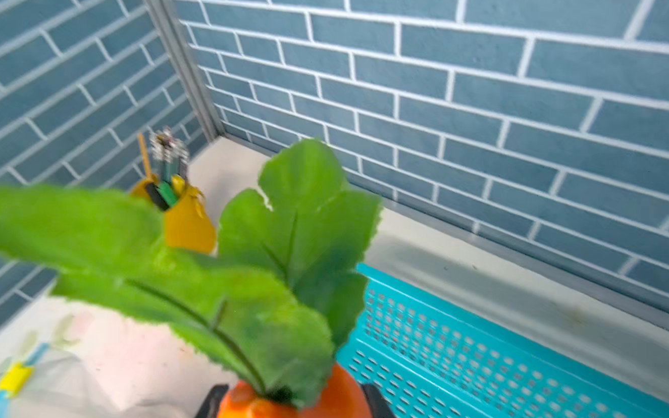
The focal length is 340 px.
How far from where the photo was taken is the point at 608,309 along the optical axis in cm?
42.2

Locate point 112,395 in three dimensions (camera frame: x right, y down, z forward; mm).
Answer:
(-285, 225, 405)

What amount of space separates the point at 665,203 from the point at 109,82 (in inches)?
29.17

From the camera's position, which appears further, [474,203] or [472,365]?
[474,203]

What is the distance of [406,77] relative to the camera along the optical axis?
0.416m

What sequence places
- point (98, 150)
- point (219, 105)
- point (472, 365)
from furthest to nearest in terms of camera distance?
point (219, 105) > point (98, 150) > point (472, 365)

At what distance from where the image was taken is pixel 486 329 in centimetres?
31.7

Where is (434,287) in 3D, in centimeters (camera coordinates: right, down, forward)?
(12.4, 9.4, 45.8)

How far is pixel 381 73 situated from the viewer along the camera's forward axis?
43.0 centimetres

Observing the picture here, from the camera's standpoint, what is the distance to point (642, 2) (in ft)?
0.894

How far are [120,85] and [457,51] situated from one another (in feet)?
1.779

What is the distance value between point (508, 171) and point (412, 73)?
0.501ft

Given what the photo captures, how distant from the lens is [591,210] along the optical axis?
15.80 inches

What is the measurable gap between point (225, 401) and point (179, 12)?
26.25 inches

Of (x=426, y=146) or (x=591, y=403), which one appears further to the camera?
(x=426, y=146)

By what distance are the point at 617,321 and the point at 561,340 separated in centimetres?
6.4

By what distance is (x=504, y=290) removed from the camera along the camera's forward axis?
449mm

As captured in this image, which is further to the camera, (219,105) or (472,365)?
(219,105)

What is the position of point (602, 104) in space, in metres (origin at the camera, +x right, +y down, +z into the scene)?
(0.228, -0.085, 0.330)

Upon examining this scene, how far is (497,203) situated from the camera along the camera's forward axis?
0.468 metres

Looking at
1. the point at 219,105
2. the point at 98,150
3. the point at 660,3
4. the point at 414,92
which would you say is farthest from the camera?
the point at 219,105

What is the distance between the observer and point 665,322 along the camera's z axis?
41.2 cm

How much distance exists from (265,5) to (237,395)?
49.1cm
